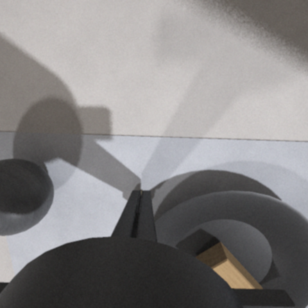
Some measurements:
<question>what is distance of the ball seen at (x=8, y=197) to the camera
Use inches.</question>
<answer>5 in</answer>
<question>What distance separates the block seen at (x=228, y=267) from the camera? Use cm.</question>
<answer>15 cm</answer>
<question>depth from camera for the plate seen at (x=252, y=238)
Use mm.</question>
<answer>169 mm</answer>
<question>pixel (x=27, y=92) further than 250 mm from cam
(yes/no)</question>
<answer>No</answer>
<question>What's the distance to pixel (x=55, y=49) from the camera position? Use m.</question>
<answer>0.14 m</answer>
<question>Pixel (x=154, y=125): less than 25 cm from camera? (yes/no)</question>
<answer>Yes</answer>
